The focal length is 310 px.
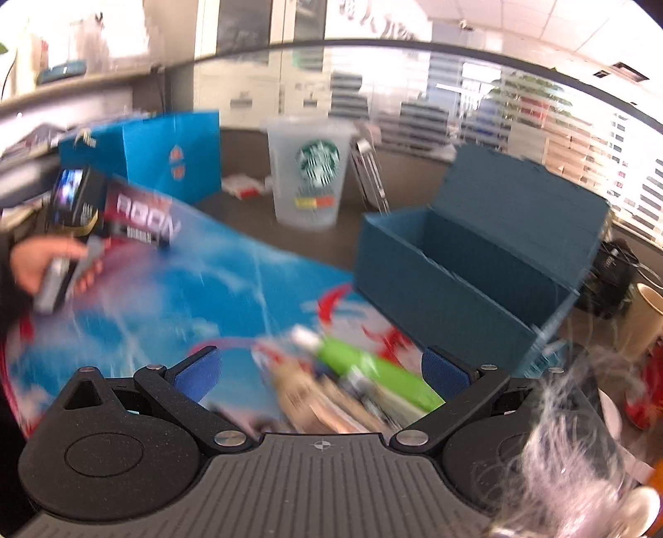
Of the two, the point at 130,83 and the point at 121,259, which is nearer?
the point at 121,259

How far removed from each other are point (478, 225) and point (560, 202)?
4.09 inches

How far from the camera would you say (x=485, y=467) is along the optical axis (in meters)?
0.045

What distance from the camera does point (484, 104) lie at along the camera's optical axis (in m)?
0.431

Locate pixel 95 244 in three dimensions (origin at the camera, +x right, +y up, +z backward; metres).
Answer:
(-0.307, 0.042, -0.337)

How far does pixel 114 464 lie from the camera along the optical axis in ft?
0.135

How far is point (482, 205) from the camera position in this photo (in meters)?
0.320

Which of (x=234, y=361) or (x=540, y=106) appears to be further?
(x=540, y=106)

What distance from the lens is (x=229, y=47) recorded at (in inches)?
36.17

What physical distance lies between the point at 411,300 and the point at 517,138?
38.9 centimetres

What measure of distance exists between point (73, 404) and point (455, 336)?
0.878ft

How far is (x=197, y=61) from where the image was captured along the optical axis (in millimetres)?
695

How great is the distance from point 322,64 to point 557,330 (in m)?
0.652

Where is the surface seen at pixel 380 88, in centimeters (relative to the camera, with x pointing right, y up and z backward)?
(11.4, 36.6, -51.9)

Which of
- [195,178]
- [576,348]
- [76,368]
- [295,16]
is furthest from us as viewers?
[295,16]

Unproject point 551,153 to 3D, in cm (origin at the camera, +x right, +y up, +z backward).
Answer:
(40.0, 21.1, -39.7)

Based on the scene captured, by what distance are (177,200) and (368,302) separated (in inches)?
17.03

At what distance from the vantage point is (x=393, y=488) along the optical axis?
0.044 meters

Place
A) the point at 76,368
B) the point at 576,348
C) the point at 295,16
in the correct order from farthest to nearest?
1. the point at 295,16
2. the point at 576,348
3. the point at 76,368

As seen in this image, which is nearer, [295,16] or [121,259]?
[121,259]

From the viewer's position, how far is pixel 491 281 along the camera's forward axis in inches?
12.40

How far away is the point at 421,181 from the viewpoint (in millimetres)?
545

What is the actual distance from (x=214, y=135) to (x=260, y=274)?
398mm
